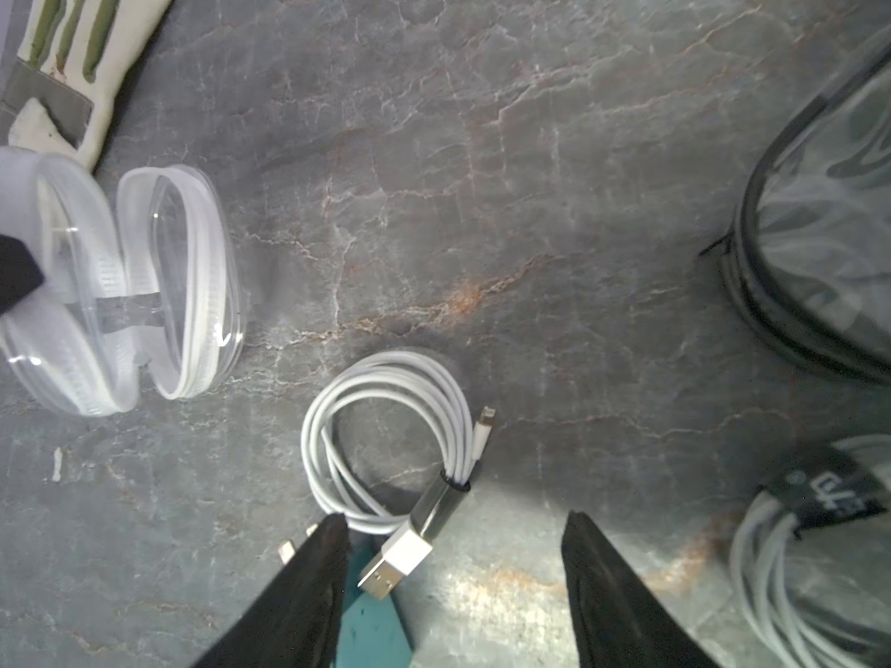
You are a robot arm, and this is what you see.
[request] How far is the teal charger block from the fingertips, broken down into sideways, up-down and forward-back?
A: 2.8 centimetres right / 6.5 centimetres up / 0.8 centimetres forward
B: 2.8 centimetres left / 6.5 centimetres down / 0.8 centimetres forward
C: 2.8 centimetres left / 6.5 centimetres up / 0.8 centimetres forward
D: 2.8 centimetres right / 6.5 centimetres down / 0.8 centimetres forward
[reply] B
